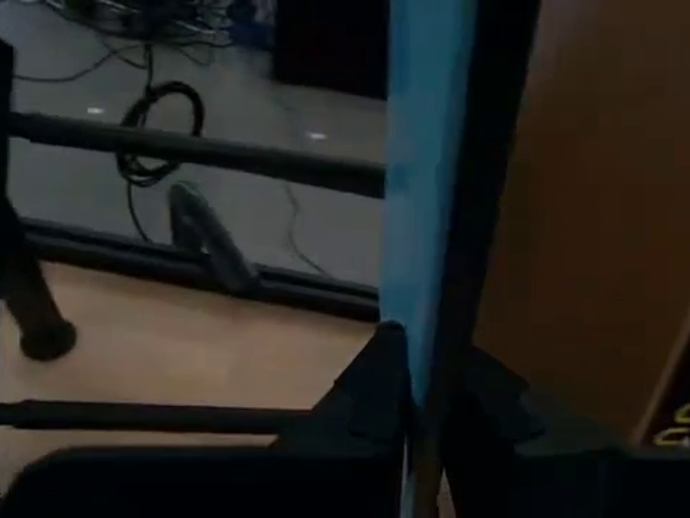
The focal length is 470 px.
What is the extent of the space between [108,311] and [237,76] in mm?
1668

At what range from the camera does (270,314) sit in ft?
1.129

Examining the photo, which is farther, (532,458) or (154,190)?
(154,190)

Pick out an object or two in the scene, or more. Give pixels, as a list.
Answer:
- thin light-blue book (424, 216)

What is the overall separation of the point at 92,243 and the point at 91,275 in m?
0.022

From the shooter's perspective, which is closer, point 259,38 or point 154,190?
point 154,190

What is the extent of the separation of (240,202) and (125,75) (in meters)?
0.720

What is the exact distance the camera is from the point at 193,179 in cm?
140.0

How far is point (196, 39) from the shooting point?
1.897 m

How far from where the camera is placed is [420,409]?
2.91 inches

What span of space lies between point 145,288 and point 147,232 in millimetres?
961

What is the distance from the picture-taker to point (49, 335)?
11.43 inches

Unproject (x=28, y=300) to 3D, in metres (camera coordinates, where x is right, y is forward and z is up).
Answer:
(-0.181, 0.275, -0.024)

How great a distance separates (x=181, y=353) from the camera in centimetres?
31.3

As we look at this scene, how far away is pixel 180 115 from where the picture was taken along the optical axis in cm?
151.5

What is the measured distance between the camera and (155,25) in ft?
6.064

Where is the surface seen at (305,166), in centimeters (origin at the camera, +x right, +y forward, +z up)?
(-2.0, 23.8, 4.7)

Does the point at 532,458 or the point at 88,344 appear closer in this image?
the point at 532,458
